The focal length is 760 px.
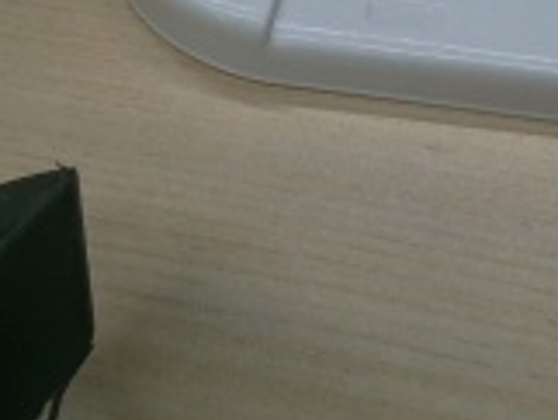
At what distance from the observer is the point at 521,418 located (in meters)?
0.10

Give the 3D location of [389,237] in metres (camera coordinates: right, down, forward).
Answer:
(0.016, 0.004, 0.108)

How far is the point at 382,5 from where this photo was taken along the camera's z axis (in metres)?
0.11

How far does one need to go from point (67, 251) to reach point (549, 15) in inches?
3.01

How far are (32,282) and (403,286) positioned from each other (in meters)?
0.05

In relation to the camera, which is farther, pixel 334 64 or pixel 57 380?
pixel 334 64

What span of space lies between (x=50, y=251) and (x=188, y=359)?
3.6 centimetres

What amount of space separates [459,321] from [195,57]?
6.0 centimetres

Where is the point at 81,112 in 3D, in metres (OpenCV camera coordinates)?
(-0.031, -0.016, 0.125)

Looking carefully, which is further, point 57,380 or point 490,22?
point 490,22

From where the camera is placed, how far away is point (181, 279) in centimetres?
11.1

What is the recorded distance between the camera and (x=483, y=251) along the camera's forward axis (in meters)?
0.10

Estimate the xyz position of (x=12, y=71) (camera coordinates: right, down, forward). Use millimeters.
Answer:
(-44, -24, 131)

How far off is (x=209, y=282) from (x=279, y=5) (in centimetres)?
4.3

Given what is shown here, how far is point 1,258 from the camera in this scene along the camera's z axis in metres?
0.07

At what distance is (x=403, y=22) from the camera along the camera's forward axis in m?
0.11

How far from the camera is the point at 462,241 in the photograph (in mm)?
106

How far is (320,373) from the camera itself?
0.334 ft

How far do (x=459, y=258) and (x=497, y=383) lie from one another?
1.8cm

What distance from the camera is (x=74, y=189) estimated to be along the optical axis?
79 mm
